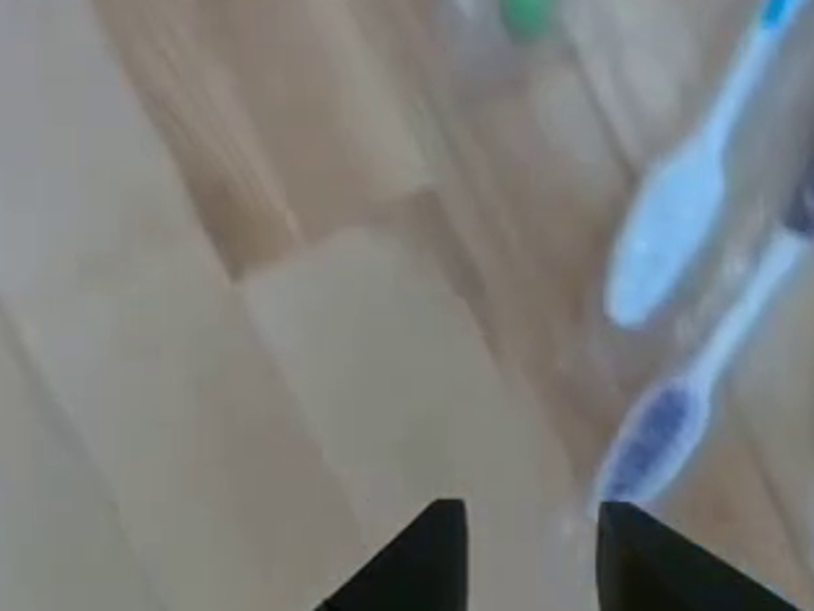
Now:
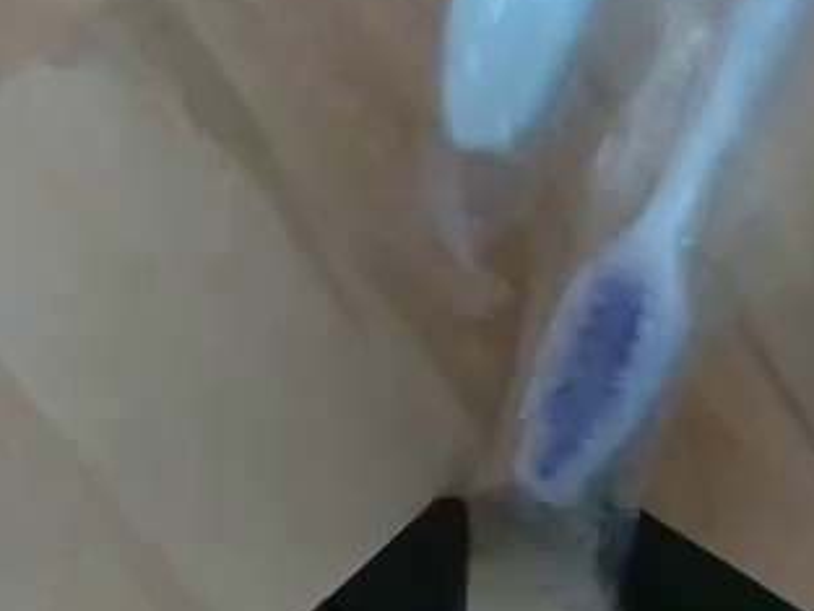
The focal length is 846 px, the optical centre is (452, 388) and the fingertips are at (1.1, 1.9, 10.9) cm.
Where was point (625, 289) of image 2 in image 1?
[679, 398]
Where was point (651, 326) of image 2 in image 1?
[690, 422]
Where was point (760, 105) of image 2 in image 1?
[772, 313]
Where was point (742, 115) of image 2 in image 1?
[760, 312]
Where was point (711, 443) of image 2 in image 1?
[721, 514]
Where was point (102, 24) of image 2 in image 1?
[401, 211]
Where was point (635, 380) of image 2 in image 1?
[675, 453]
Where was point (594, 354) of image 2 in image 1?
[653, 434]
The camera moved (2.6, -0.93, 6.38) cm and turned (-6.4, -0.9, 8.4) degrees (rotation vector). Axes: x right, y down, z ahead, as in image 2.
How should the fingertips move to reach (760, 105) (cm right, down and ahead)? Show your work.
In image 1: (772, 313)
Lens distortion: small
Without the rotation = (772, 313) rotated by (6.4, 0.9, -8.4) degrees = (772, 167)
Disparity in y = 167 - 105 = 62 px
Pixels from centre = 167 - 388 = -221 px
Depth = (focal length * move down - pixels from centre * move ahead) / disparity = (846 * (-0.93) - (-221) * 6.38) / 62 = (-786.78 - (-1409.98)) / 62 = 623.2 / 62 = 10.1 cm
Right of the camera = (x - centre x) * depth / focal length = (760 - 452) * 10.1 / 846 = 3.7 cm
Down from the camera = (y - centre y) * depth / focal length = (105 - 388) * 10.1 / 846 = -3.4 cm
Offset = (right, down, depth) - fingertips = (3.7, -3.4, 10.1) - (1.1, 1.9, 10.9) = (2.6, -5.3, -0.8) cm
Would the fingertips close on that exact spot? no
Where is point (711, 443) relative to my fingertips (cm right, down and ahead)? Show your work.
In image 1: (721, 514)
Lens distortion: small
Without the rotation = (721, 514) rotated by (6.4, 0.9, -8.4) degrees = (742, 378)
Disparity in y = 378 - 443 = -65 px
Pixels from centre = 378 - 388 = -10 px
Depth = (focal length * move down - pixels from centre * move ahead) / disparity = (846 * (-0.93) - (-10) * 6.38) / (-65) = (-786.78 - (-63.8)) / (-65) = -722.98 / (-65) = 11.1 cm
Right of the camera = (x - centre x) * depth / focal length = (711 - 452) * 11.1 / 846 = 3.4 cm
Down from the camera = (y - centre y) * depth / focal length = (443 - 388) * 11.1 / 846 = 0.7 cm
Offset = (right, down, depth) - fingertips = (3.4, 0.7, 11.1) - (1.1, 1.9, 10.9) = (2.3, -1.2, 0.2) cm
Would the fingertips close on that exact spot? maybe
